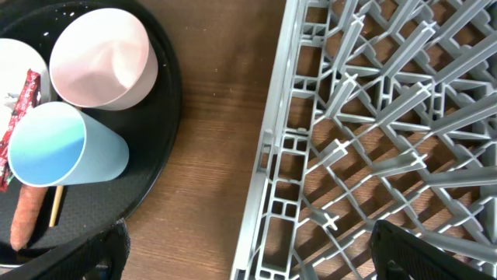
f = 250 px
**Check: the rack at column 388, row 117 lies to the left of the end effector?
(A) No
(B) Yes**
A

**Check: the bowl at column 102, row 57 lies to the left of the end effector?
(A) No
(B) Yes**
B

**Check: the cup lies to the left of the end effector?
(A) No
(B) Yes**
B

**What's the forward offset of the bowl from the fingertips along the tool axis?
(A) 0.15 metres
(B) 0.43 metres
(C) 0.26 metres
(D) 0.09 metres**
C

**What depth would a depth sensor at the camera report for the rack?
(A) 0.35 metres
(B) 0.23 metres**
B

**I need the approach-axis distance from the fingertips to the cup.
(A) 0.03 metres
(B) 0.16 metres
(C) 0.07 metres**
B

